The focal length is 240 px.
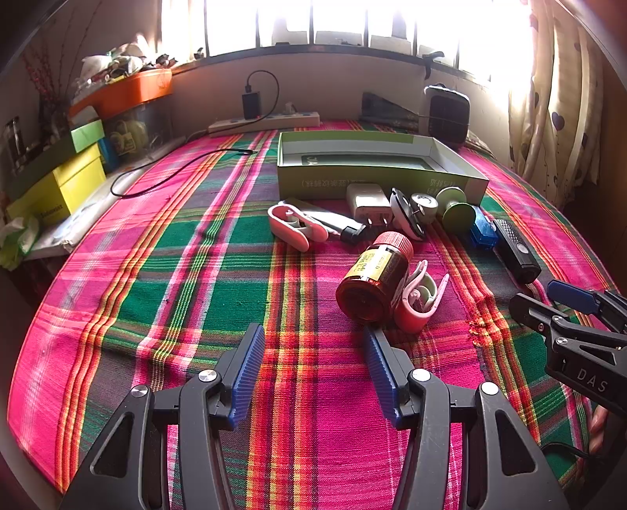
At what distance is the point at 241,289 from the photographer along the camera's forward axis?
0.495 ft

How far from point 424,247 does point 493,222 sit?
9.0 cm

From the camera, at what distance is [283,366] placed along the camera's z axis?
4.48 inches

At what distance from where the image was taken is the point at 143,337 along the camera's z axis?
0.392 feet

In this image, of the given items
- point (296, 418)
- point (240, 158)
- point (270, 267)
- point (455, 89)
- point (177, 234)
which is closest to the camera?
point (296, 418)

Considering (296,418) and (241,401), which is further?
(296,418)

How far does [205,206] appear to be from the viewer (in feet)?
0.745

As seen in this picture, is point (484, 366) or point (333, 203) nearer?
point (484, 366)

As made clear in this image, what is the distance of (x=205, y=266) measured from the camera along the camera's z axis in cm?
16.5

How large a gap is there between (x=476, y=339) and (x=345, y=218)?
0.429 ft

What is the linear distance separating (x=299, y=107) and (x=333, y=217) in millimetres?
515

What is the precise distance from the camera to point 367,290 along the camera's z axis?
113mm

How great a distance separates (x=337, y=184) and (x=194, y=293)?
15.4cm

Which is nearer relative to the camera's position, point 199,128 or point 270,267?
point 270,267

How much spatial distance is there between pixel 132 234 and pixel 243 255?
0.467 feet

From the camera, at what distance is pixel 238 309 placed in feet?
0.458

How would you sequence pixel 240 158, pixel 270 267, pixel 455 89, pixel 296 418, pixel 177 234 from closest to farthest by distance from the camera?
pixel 296 418 → pixel 270 267 → pixel 177 234 → pixel 240 158 → pixel 455 89

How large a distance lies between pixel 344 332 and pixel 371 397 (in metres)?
0.039

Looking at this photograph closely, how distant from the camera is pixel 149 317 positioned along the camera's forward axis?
0.132m

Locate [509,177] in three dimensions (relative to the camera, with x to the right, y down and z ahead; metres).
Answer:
(0.395, -0.179, 0.341)

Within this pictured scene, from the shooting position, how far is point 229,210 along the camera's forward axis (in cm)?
21.7

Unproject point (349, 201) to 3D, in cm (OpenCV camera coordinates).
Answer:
(3.3, -5.8, 20.8)

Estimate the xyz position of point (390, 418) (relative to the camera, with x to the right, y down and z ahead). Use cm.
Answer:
(2.6, 5.1, 6.7)
